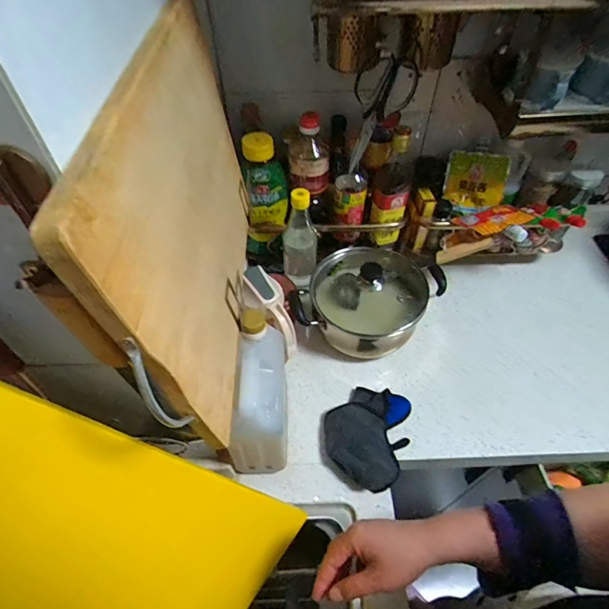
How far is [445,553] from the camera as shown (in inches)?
15.52

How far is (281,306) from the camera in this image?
23.67 inches

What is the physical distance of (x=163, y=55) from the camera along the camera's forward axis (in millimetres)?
334

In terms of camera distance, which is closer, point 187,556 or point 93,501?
point 93,501

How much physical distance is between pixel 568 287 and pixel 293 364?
0.610 m

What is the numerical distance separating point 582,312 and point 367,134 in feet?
1.933

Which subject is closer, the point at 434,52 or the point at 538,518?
the point at 538,518

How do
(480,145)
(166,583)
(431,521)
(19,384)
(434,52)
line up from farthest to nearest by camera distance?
1. (480,145)
2. (434,52)
3. (166,583)
4. (431,521)
5. (19,384)

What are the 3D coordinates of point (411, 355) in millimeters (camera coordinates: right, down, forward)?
(204, 96, 751)

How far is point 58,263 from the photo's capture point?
0.647 ft

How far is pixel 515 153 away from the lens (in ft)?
2.399

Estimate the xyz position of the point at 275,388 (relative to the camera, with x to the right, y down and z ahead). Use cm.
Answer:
(-3.9, 11.4, 53.9)

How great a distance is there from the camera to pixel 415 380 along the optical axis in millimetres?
722

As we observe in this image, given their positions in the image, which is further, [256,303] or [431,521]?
[256,303]

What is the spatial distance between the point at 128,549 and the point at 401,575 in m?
0.293

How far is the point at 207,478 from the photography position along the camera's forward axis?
0.453 m

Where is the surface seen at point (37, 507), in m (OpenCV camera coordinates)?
(-0.235, 0.178, 0.348)

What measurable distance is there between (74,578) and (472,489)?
0.786 m

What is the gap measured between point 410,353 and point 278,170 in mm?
417

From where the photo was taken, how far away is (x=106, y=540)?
0.415 meters

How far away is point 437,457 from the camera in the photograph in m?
0.641

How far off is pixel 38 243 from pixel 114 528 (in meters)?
0.356

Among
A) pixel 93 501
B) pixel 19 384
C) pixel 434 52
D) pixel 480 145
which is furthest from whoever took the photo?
pixel 480 145
